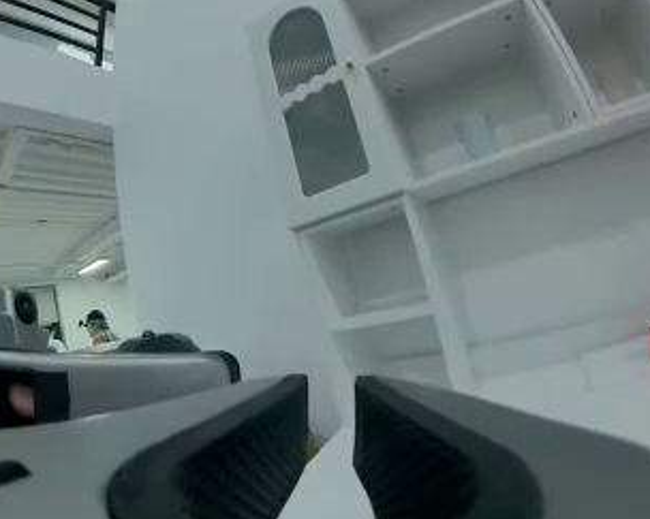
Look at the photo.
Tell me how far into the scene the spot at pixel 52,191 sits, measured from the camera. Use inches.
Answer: 98.4 inches
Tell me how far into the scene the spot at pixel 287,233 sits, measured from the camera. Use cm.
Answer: 110.4 centimetres
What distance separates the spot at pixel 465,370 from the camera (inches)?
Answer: 27.1 inches
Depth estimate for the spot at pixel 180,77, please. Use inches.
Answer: 53.9 inches
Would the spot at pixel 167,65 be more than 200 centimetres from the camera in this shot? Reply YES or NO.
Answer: NO
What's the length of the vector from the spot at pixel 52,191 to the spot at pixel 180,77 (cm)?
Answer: 221.8 centimetres
